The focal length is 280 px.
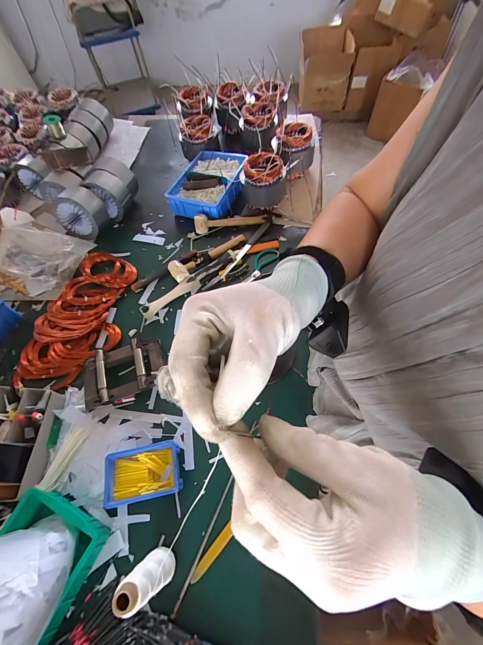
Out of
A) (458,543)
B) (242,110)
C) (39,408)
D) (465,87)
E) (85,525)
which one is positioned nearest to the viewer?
(458,543)

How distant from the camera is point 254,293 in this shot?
185 millimetres

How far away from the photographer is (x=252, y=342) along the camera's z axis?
154 millimetres

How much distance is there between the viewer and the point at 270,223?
37.30 inches

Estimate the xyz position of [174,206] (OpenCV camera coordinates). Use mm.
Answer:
(-246, -427, 1013)

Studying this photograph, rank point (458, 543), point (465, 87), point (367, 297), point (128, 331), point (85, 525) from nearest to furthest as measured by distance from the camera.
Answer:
point (458, 543)
point (465, 87)
point (367, 297)
point (85, 525)
point (128, 331)

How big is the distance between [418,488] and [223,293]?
0.515 ft

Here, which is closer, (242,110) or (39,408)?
(39,408)

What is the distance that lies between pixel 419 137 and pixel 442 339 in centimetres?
17.2

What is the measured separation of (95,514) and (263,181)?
0.991 meters

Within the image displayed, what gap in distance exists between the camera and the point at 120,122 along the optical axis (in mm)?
1561

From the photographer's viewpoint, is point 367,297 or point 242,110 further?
point 242,110

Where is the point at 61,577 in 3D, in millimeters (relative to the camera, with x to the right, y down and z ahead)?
(-293, 416, 451)

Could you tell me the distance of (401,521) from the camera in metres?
0.133

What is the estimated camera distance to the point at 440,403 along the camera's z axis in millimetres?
215

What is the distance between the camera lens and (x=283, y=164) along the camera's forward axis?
884 mm

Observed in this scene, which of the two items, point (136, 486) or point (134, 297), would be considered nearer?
point (136, 486)

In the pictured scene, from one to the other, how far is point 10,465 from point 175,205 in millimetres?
913

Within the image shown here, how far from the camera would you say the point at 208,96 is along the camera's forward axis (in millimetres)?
1250

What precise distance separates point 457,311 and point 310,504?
171 mm

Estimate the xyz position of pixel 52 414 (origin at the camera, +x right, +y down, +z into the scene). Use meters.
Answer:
(-0.440, 0.213, 0.641)

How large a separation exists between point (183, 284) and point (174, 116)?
1.314 metres

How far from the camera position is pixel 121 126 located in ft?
5.078
